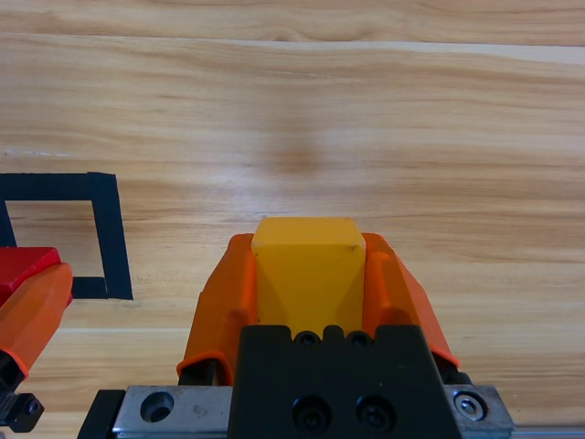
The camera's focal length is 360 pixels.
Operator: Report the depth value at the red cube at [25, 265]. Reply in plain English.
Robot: Measured from the camera, the red cube at [25, 265] is 8 inches away.
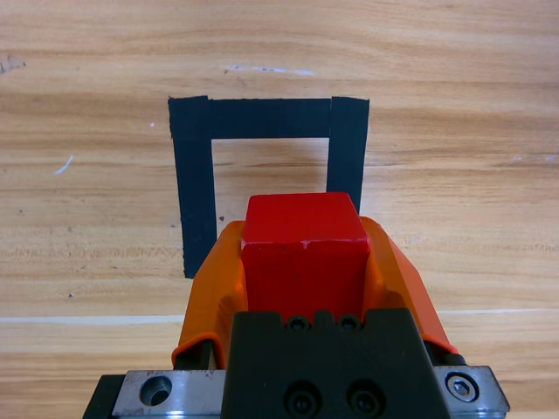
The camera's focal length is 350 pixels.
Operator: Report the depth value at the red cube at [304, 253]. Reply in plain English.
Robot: Measured from the camera, the red cube at [304, 253] is 4 inches away.
